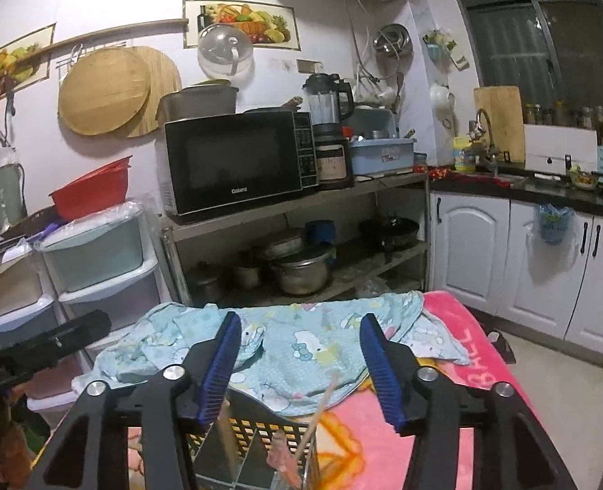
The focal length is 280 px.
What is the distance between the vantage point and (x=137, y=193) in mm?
900

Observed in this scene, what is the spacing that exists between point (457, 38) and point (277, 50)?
1209 mm

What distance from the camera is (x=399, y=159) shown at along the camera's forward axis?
3.877 feet

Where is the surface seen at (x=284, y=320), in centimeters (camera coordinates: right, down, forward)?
(-3.7, 16.4, 59.1)

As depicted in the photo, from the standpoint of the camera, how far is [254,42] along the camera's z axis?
101.7 centimetres

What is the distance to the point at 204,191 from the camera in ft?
2.313

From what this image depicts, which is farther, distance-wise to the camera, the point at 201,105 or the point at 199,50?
the point at 199,50

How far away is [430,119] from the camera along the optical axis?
1375 millimetres

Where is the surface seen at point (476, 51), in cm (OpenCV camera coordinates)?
(113.1, -125.8, 117.9)

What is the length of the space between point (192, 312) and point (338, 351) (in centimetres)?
32.8

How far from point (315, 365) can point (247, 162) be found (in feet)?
1.865

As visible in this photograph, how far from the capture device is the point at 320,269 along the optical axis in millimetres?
962

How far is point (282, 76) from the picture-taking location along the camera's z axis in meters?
1.130

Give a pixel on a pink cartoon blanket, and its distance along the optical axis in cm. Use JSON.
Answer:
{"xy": [370, 460], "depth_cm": 25.6}

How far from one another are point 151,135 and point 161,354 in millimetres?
822

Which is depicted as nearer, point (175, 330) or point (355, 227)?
point (175, 330)

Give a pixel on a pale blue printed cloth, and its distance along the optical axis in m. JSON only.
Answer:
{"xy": [302, 352], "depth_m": 0.449}

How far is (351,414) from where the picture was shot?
1.098 ft

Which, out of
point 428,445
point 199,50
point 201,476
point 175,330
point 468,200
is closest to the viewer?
point 428,445
